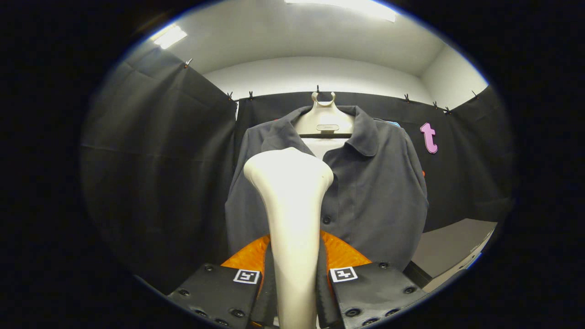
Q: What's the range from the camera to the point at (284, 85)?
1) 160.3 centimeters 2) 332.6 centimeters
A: 1
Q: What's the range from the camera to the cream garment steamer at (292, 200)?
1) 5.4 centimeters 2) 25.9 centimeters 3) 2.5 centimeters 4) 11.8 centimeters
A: 4
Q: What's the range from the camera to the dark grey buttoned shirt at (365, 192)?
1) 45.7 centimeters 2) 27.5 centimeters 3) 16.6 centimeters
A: 2
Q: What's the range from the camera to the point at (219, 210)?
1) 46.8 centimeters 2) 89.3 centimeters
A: 2
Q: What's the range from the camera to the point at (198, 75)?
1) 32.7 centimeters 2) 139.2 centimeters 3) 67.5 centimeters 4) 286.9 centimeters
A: 3
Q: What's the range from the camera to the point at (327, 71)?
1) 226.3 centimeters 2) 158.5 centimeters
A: 2
